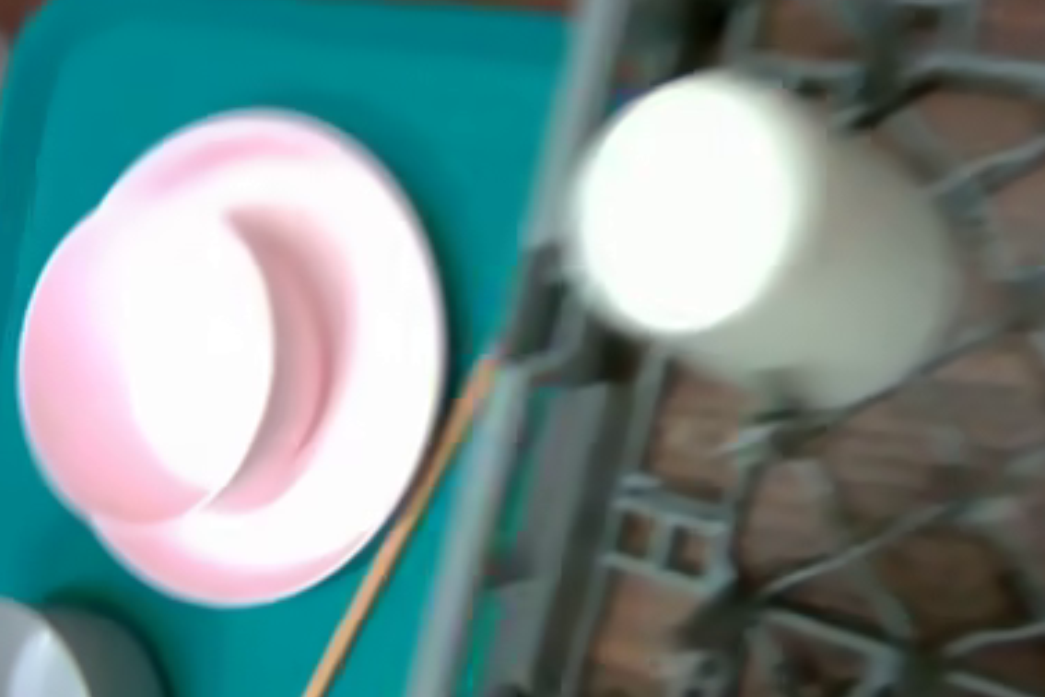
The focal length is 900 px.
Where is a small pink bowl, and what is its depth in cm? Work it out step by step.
Pixel: (170, 349)
Endpoints: (97, 211), (220, 489)
Size in pixels = √((220 − 97)² + (489 − 211)²) = 304 px
True size ≈ 13.0 cm
Distance from the camera = focal length × true size ÷ size in pixels = 900 × 13.0 ÷ 304 = 38.5 cm
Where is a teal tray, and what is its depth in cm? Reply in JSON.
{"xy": [147, 53], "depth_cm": 39.4}
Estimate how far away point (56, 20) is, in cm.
40.1
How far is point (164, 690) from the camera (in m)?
0.38
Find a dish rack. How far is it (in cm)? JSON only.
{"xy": [1013, 612], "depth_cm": 25.3}
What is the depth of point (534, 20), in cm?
31.3
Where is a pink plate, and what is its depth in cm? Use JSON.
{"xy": [264, 164], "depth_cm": 34.8}
